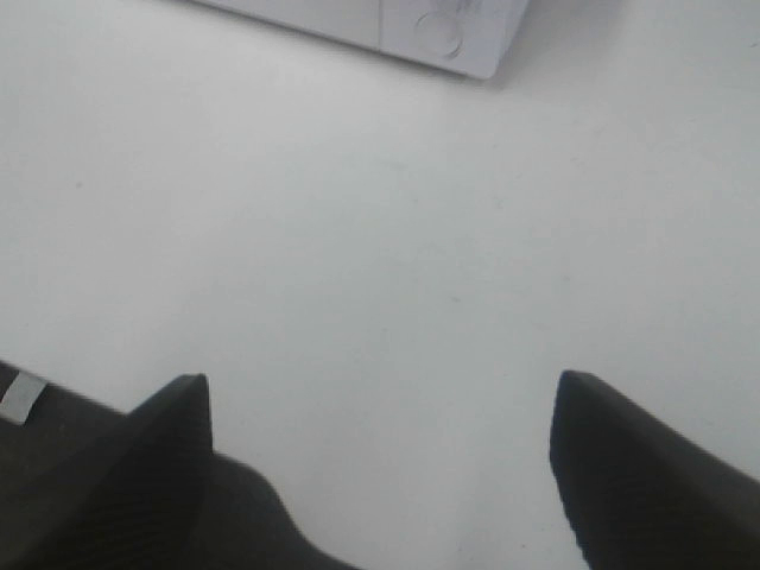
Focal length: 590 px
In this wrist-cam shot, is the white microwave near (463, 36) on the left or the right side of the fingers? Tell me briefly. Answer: The white microwave is positioned to the gripper's right.
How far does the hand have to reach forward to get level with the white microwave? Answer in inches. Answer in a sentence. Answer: Projected onto the approach axis, the distance from the fingertips to the white microwave comes to 14.4 inches.
